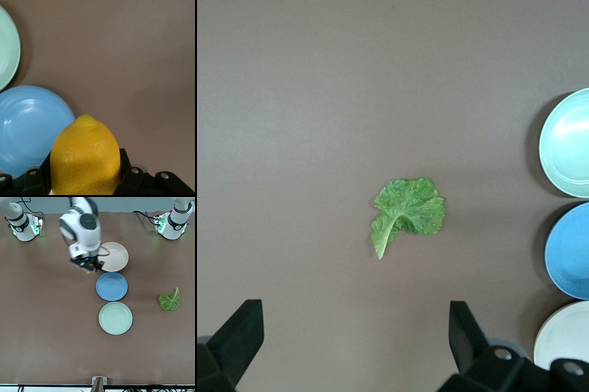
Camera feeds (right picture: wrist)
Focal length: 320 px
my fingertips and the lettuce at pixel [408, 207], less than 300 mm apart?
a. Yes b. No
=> b
